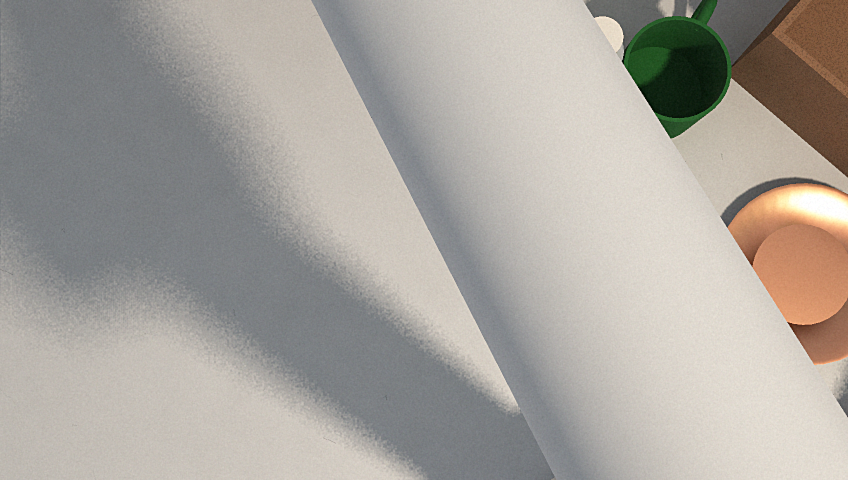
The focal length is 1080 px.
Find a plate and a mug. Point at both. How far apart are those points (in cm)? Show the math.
Plate: pixel (802, 261), depth ≈ 88.9 cm
Mug: pixel (680, 67), depth ≈ 90.3 cm
Offset in the image plane ≈ 18.9 cm
Depth offset = 90.3 − 88.9 = 1.4 cm
Straight-line distance = √(offset in the image plane² + depth offset²) = √(18.9² + 1.4²) = 19.0 cm
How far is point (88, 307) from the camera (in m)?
0.888
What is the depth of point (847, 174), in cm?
89.4
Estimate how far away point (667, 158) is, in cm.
29.8
